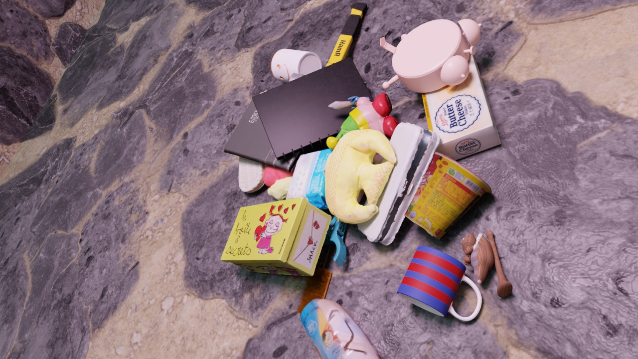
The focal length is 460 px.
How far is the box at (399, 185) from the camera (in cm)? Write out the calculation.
Endpoints: (420, 127), (371, 242)
Physical size ≈ 21.2 cm
Size in pixels = sqrt((420 - 371)^2 + (242 - 127)^2) = 125 px
Depth = focal length * physical size / size in pixels = 460 * 21.2 / 125 = 78.0 cm
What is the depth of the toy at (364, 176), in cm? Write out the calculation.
Endpoints: (359, 129), (359, 223)
Physical size ≈ 16.4 cm
Size in pixels = 223 - 129 = 94 px
Depth = focal length * physical size / size in pixels = 460 * 16.4 / 94 = 80.3 cm
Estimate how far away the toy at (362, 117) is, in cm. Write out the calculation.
Endpoints: (327, 138), (398, 123)
Physical size ≈ 14.1 cm
Size in pixels = sqrt((398 - 327)^2 + (138 - 123)^2) = 73 px
Depth = focal length * physical size / size in pixels = 460 * 14.1 / 73 = 88.8 cm
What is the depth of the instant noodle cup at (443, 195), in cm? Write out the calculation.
Endpoints: (466, 168), (422, 228)
Physical size ≈ 11.7 cm
Size in pixels = sqrt((466 - 422)^2 + (228 - 168)^2) = 74 px
Depth = focal length * physical size / size in pixels = 460 * 11.7 / 74 = 72.7 cm
